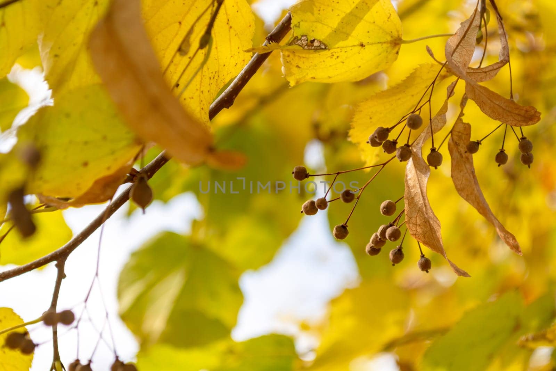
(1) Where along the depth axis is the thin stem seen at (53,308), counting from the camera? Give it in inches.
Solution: Approx. 10 inches
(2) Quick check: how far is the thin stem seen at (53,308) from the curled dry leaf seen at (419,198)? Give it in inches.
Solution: Approx. 6 inches
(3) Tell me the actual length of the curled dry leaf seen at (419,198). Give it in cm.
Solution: Approx. 7 centimetres
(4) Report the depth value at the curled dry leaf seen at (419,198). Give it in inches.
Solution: Approx. 10 inches
